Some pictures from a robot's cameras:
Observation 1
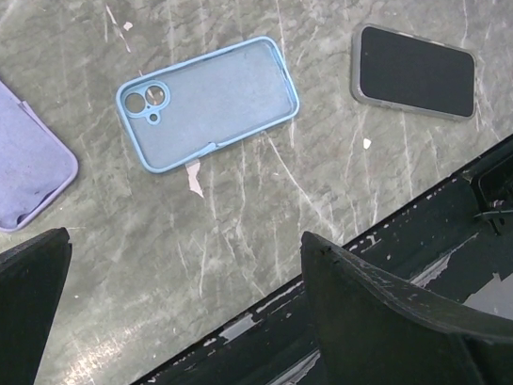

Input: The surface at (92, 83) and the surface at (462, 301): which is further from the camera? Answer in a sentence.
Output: Seen from the camera, of the surface at (92, 83) and the surface at (462, 301) the further one is the surface at (462, 301).
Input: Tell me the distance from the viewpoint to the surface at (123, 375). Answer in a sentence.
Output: The estimated depth of the surface at (123, 375) from the camera is 30.2 centimetres.
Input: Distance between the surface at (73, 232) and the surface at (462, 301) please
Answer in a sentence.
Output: A string stretched from the surface at (73, 232) to the surface at (462, 301) would measure 38.5 centimetres.
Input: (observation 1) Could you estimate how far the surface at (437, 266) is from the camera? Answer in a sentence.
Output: The surface at (437, 266) has a depth from the camera of 43.2 centimetres.
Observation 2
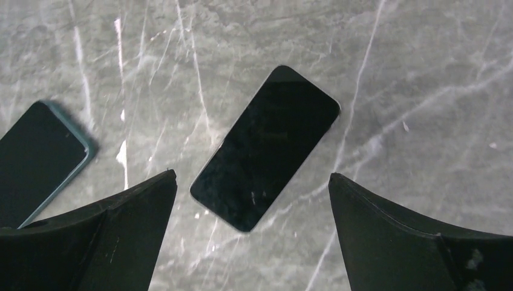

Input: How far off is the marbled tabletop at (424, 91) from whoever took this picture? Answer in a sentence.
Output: Relative to the camera, the marbled tabletop at (424, 91) sits at a depth of 22.7 centimetres.
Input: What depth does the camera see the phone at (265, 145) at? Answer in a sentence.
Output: From the look of it, the phone at (265, 145) is 23.6 centimetres from the camera.
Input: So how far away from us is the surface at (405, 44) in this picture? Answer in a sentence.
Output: The surface at (405, 44) appears at a camera distance of 22.4 centimetres.
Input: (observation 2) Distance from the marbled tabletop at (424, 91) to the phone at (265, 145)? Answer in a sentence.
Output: The estimated distance from the marbled tabletop at (424, 91) to the phone at (265, 145) is 14.6 centimetres.
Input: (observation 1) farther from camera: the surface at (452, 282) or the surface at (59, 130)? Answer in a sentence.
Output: Of the surface at (452, 282) and the surface at (59, 130), the one with the larger depth is the surface at (452, 282).
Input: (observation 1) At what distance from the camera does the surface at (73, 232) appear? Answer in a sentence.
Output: The camera sees the surface at (73, 232) at a depth of 29.2 centimetres.
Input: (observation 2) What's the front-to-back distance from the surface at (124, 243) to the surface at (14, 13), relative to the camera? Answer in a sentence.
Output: Subtracting the depth of the surface at (124, 243) from that of the surface at (14, 13) gives 14.7 centimetres.
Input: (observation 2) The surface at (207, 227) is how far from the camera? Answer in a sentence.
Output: The distance from the camera to the surface at (207, 227) is 25.1 centimetres.
